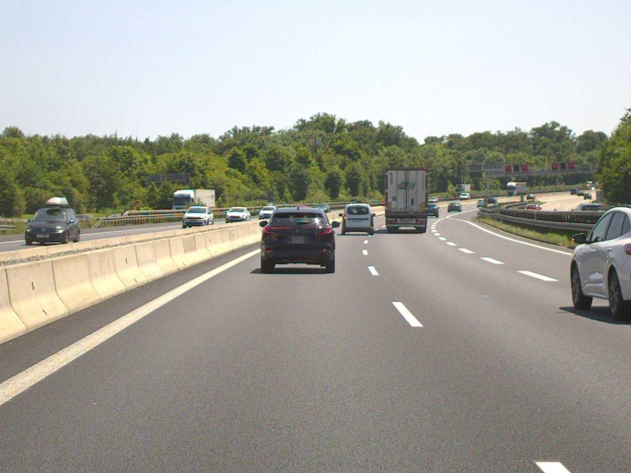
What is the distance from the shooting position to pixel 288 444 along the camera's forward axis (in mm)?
10741

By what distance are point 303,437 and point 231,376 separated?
3.97 m

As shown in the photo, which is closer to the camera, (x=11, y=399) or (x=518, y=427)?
(x=518, y=427)

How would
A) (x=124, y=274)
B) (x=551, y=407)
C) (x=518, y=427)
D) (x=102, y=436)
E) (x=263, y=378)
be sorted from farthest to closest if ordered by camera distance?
(x=124, y=274), (x=263, y=378), (x=551, y=407), (x=518, y=427), (x=102, y=436)

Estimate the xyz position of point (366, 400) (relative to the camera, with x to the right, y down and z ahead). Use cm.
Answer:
(41, 130, 1335)

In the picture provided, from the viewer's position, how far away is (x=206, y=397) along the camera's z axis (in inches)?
525

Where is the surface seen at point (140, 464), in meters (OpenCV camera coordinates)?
(-1.04, 1.34, 9.88)

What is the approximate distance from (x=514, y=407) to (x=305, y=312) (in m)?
11.7

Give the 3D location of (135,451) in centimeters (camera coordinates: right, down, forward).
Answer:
(-113, 134, 1045)

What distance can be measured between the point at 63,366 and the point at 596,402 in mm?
5383

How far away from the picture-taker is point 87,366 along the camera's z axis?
16.0m

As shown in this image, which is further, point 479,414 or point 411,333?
point 411,333

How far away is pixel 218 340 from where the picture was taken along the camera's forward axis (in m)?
19.1

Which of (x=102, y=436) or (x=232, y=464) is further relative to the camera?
(x=102, y=436)

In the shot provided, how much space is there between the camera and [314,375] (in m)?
15.3

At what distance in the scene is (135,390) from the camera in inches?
550

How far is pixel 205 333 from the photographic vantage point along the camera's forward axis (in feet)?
65.5

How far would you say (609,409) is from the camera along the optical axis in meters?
12.8

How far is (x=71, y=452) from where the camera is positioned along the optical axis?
10.3 m

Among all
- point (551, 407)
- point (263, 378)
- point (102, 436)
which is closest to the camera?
point (102, 436)

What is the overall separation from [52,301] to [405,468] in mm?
12729

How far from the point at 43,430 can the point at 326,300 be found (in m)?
16.3

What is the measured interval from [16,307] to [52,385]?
5.42 metres
